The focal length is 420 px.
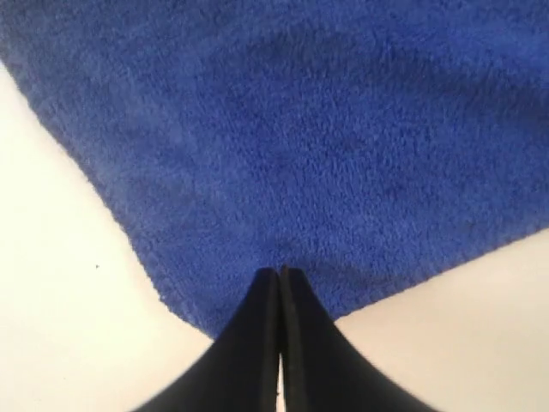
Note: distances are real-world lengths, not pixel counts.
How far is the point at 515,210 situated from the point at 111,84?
12.4 cm

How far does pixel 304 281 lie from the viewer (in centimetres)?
10.6

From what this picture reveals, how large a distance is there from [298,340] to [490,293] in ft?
0.30

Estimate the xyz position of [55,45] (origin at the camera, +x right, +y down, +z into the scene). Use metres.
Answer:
(-0.057, -0.037, 0.112)

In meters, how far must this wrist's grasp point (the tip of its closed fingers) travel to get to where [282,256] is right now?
0.02

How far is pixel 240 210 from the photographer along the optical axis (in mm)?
128

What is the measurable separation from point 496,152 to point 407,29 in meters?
0.04

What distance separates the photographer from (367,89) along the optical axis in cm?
12.0

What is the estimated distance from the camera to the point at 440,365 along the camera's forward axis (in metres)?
0.15

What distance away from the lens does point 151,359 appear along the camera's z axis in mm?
146

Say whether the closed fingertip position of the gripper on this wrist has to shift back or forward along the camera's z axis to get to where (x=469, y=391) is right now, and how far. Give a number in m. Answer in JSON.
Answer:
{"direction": "forward", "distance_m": 0.036}

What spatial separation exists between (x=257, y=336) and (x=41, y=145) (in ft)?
0.28

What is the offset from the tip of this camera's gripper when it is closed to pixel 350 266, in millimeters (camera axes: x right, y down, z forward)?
(22, -7, 12)

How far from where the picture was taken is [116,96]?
0.12 m

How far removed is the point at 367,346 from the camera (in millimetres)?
147

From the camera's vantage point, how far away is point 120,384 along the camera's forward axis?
0.15 metres

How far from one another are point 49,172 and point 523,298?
0.510 feet

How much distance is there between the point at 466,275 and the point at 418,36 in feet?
0.26

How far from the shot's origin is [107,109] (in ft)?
0.39

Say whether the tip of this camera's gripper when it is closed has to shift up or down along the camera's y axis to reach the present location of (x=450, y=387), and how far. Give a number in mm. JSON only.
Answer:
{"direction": "down", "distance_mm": 41}

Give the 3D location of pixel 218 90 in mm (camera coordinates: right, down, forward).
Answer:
(-16, -27, 120)

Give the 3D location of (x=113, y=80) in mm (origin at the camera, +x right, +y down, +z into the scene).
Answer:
(-44, -29, 117)
